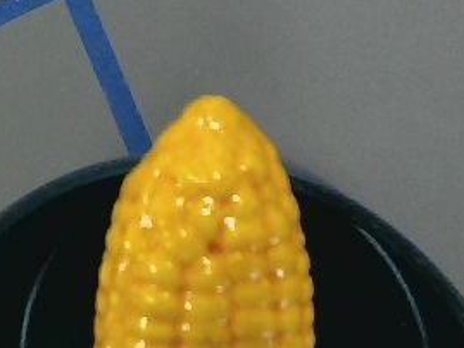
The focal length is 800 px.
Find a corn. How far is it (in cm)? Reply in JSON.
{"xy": [204, 305], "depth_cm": 16.7}
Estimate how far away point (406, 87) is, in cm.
28.5
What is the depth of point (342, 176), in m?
0.29
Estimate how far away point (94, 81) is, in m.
0.31
